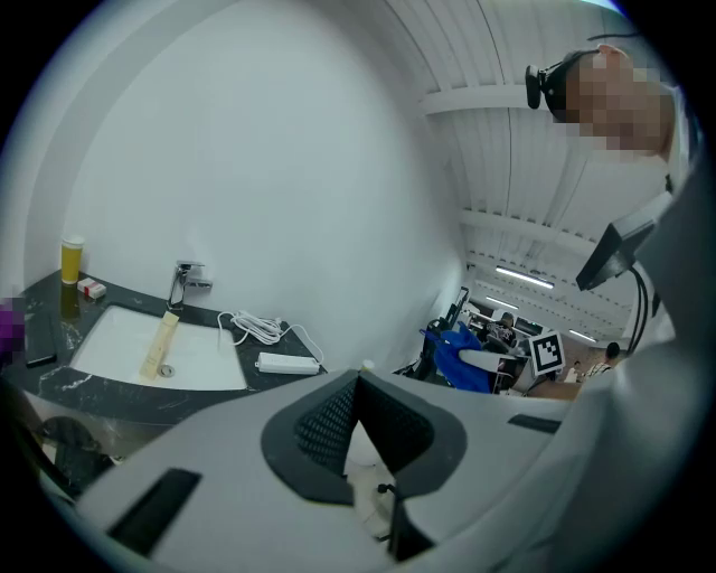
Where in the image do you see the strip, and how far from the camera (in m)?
(288, 364), 0.636 m

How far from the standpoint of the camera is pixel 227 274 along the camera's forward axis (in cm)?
80.8

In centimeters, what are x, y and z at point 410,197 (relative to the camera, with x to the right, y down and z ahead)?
(56.8, -101.2, 173.5)

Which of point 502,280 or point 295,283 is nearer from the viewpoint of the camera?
point 295,283

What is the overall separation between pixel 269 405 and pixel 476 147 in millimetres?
3095

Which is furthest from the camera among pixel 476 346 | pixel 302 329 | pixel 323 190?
pixel 302 329

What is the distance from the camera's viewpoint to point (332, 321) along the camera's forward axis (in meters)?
1.54

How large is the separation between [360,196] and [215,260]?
1.12 meters

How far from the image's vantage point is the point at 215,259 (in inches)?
28.90

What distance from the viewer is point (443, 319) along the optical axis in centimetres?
242.2

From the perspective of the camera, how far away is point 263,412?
0.06 m

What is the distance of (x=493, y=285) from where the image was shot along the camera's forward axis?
5247 mm

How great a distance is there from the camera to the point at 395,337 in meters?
2.72

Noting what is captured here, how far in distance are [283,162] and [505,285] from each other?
7197 millimetres

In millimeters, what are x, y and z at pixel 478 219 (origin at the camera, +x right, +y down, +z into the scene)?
(2530, -1434, 3034)

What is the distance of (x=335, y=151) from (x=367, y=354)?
89.54 inches

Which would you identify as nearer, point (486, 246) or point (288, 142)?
point (288, 142)

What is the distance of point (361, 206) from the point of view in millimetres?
1323
